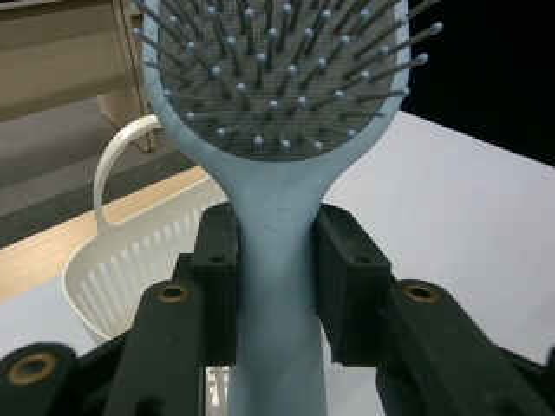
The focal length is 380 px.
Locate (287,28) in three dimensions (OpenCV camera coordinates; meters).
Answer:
(0.002, -0.040, 0.084)

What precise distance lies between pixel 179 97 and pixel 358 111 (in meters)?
0.042

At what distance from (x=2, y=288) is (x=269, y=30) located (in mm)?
376

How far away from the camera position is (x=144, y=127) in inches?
8.05

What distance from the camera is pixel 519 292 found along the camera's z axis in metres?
0.331

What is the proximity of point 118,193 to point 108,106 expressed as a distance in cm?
69.2

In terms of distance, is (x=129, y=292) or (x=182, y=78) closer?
(x=182, y=78)

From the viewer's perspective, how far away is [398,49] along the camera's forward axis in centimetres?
8.7

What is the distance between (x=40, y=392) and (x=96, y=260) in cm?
18.4

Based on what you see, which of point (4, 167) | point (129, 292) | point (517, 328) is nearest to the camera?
point (129, 292)

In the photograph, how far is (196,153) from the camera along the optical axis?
9.2 cm

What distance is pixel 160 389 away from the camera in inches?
1.92

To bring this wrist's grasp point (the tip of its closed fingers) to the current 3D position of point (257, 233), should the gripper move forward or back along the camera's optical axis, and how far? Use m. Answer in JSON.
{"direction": "back", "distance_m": 0.020}

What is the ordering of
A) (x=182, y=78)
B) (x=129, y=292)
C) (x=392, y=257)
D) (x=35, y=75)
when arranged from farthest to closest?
1. (x=35, y=75)
2. (x=392, y=257)
3. (x=129, y=292)
4. (x=182, y=78)

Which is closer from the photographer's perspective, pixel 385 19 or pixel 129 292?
pixel 385 19

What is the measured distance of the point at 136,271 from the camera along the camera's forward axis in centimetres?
24.7

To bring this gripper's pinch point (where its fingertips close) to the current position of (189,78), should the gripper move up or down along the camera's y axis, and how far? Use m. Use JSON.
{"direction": "up", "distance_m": 0.038}

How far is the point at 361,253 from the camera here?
8.1 cm

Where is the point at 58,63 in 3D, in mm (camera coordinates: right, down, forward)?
(-822, -544, 1332)

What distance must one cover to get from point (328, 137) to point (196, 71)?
3.5 centimetres

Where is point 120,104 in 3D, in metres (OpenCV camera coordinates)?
(-0.786, -0.516, 1.812)

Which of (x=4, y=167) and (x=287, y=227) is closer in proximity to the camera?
(x=287, y=227)

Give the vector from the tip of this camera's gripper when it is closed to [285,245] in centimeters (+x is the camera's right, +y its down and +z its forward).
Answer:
(0.3, 0.2, -1.9)

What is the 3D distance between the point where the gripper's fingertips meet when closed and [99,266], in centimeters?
15.4

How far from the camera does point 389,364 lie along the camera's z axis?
3.03 inches

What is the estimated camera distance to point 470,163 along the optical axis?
0.481 meters
